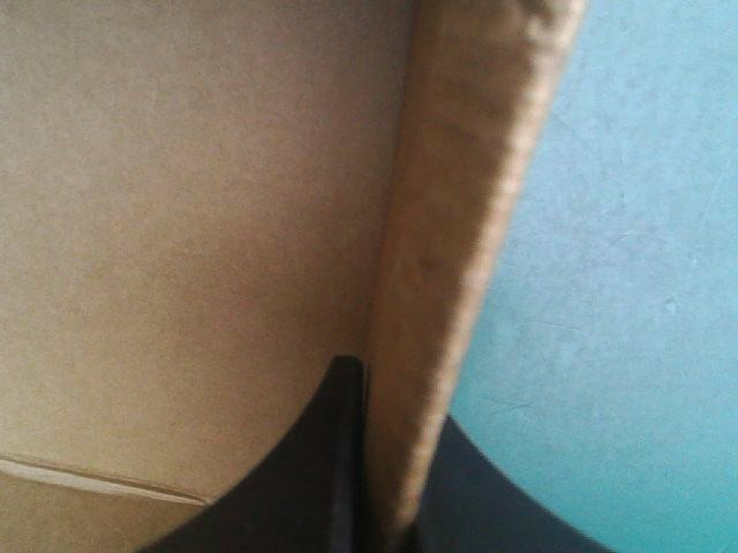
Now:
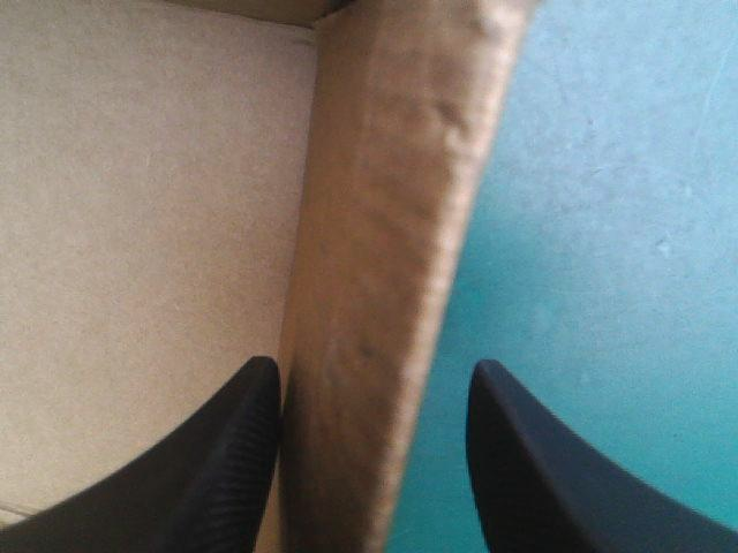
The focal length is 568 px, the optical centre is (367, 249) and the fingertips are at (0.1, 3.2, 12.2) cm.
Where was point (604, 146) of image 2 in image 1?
[632, 216]
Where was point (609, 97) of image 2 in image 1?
[639, 177]
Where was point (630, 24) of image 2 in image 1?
[660, 123]
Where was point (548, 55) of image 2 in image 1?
[594, 137]
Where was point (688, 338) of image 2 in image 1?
[684, 387]
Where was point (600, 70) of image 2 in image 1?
[634, 155]
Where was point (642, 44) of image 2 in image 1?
[669, 140]
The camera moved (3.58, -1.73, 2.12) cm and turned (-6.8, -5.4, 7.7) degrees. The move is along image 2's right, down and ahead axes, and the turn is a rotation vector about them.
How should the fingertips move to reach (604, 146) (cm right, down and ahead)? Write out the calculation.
Match in image 1: (632, 216)
Lens distortion: small
With the camera's turn undone = (632, 216) rotated by (6.8, 5.4, -7.7) degrees = (694, 103)
Shift in x = 694 - 604 = 90 px
Pixels from centre = 694 - 367 = 327 px
Depth = (focal length * move right - pixels from centre * move ahead) / shift = (568 * 3.58 - 327 * 2.12) / 90 = (2033.44 - 693.24) / 90 = 1340.2 / 90 = 14.9 cm
Right of the camera = (x - centre x) * depth / focal length = (604 - 367) * 14.9 / 568 = 6.2 cm
Down from the camera = (y - centre y) * depth / focal length = (146 - 249) * 14.9 / 568 = -2.7 cm
Offset = (right, down, depth) - fingertips = (6.2, -2.7, 14.9) - (0.1, 3.2, 12.2) = (6.1, -5.9, 2.7) cm
Between the fingers? no
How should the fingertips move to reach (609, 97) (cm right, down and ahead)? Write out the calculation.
Match in image 1: (639, 177)
Lens distortion: small
With the camera's turn undone = (639, 177) rotated by (6.8, 5.4, -7.7) degrees = (699, 59)
Shift in x = 699 - 609 = 90 px
Pixels from centre = 699 - 367 = 332 px
Depth = (focal length * move right - pixels from centre * move ahead) / shift = (568 * 3.58 - 332 * 2.12) / 90 = (2033.44 - 703.84) / 90 = 1329.6 / 90 = 14.8 cm
Right of the camera = (x - centre x) * depth / focal length = (609 - 367) * 14.8 / 568 = 6.3 cm
Down from the camera = (y - centre y) * depth / focal length = (97 - 249) * 14.8 / 568 = -4.0 cm
Offset = (right, down, depth) - fingertips = (6.3, -4.0, 14.8) - (0.1, 3.2, 12.2) = (6.2, -7.2, 2.6) cm
Between the fingers? no
